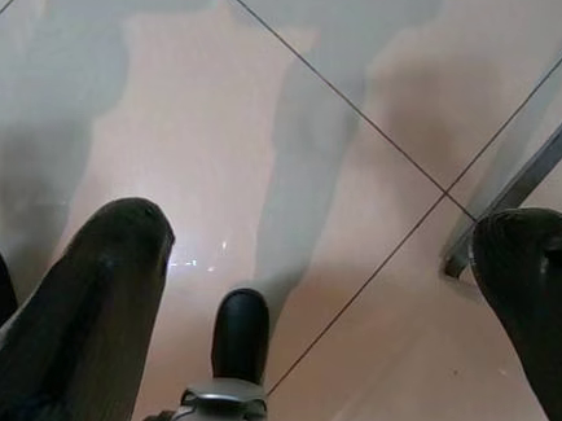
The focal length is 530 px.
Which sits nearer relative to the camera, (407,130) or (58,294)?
(58,294)

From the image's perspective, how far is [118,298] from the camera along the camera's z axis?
0.238 ft

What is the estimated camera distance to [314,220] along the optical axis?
0.69 m

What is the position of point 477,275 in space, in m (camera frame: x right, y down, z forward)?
(0.037, 0.012, 0.100)

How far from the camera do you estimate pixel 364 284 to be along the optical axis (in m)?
0.70

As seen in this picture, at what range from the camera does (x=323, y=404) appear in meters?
0.71

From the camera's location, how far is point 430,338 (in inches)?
27.96

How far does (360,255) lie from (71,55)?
1.507 feet

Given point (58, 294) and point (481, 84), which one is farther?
point (481, 84)

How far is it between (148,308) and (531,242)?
0.06 m

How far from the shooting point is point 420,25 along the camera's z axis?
70.3 centimetres

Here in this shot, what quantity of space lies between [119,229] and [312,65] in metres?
0.64

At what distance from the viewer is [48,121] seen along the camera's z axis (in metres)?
0.67

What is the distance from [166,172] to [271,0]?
0.27m

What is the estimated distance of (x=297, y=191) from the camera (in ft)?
2.27

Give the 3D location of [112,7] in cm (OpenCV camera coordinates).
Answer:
(-22.1, -26.5, 67.3)

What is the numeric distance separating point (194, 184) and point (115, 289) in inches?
24.48

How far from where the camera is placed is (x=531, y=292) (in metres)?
0.08

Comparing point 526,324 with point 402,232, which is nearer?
point 526,324

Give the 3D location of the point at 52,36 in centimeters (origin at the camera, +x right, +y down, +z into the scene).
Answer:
(-29.6, -22.4, 66.7)

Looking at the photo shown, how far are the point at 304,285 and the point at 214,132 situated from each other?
0.23 metres
